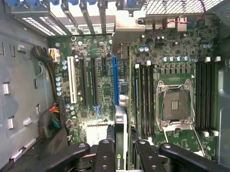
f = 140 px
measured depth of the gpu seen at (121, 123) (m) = 0.131
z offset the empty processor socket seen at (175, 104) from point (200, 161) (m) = 0.203
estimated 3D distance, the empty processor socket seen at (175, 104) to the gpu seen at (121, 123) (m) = 0.192
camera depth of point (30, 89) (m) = 0.199
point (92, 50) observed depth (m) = 0.267
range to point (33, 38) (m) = 0.213
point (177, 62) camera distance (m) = 0.276
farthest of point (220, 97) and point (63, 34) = point (220, 97)
